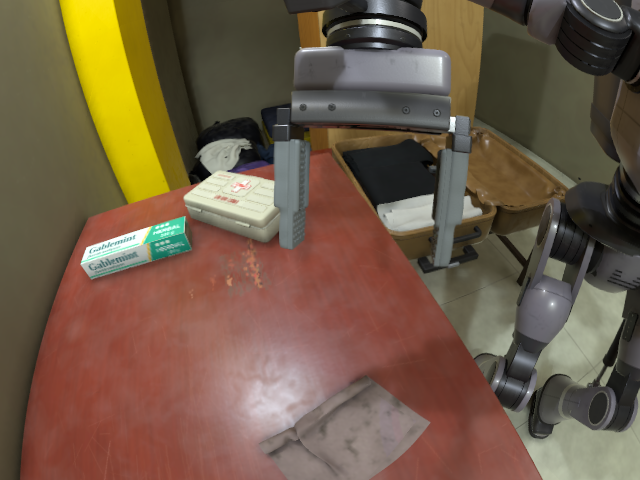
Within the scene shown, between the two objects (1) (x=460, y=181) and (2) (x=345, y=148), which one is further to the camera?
(2) (x=345, y=148)

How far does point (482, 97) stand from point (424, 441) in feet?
10.658

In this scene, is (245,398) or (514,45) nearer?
(245,398)

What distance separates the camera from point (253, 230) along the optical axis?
18.44 inches

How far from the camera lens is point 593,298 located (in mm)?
1101

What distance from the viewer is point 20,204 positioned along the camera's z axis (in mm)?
361

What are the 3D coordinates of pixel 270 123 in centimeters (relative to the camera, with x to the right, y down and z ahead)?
(-38.9, -91.6, 231.7)

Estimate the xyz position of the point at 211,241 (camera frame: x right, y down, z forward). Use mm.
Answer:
(-178, 2, 492)

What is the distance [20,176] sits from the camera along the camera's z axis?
365 mm

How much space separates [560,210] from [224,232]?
63.6 centimetres

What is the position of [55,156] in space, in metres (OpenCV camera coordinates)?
(-0.571, -0.180, 0.486)

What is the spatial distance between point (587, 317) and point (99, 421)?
66.67 inches

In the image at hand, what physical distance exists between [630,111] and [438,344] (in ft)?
1.323

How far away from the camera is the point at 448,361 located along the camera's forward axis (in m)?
0.306

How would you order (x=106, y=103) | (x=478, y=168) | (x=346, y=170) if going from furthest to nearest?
1. (x=478, y=168)
2. (x=346, y=170)
3. (x=106, y=103)

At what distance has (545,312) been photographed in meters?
0.479

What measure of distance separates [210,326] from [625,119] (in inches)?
24.52

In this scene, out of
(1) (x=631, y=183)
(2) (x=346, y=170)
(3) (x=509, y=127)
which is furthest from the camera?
(3) (x=509, y=127)

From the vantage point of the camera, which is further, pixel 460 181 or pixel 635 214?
pixel 635 214

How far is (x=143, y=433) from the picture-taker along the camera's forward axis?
259mm

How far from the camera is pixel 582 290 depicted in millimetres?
1149

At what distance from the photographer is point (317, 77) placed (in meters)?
0.168

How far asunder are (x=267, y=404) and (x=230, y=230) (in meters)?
0.297
